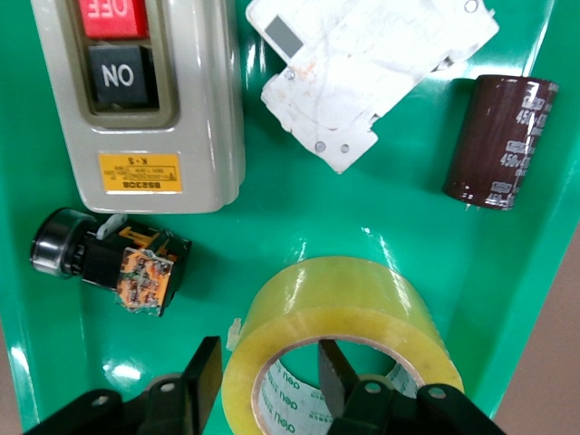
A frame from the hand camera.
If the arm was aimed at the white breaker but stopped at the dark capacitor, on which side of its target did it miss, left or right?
right
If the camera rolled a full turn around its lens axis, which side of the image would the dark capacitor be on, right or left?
right
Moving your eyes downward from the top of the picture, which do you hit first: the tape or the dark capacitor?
the dark capacitor
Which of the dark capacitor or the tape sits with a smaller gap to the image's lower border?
the tape
